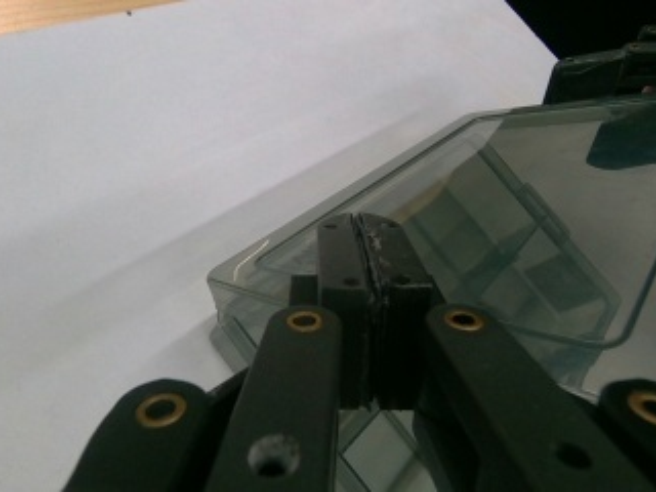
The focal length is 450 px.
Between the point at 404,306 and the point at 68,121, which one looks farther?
the point at 68,121

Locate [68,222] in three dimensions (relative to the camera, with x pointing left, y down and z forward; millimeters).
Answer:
(111, -10, 184)

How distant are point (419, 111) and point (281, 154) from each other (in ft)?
0.416

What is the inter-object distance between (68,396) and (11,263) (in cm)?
5.8

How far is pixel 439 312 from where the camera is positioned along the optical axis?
76mm

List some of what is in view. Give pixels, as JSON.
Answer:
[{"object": "lid", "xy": [429, 191]}]

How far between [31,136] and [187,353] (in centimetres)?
12.1

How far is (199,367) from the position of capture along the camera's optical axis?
0.598ft

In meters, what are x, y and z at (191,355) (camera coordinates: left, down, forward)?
(0.057, 0.046, 0.183)

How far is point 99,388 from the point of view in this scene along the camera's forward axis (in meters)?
0.163

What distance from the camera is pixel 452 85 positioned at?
0.359 m

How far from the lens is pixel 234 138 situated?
0.796 feet

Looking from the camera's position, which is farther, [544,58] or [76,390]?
[544,58]

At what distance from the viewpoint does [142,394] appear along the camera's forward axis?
60 mm

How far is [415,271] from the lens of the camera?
0.281 ft

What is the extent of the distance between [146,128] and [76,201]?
5.4cm

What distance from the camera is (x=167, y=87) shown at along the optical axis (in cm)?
23.8

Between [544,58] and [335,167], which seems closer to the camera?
[335,167]
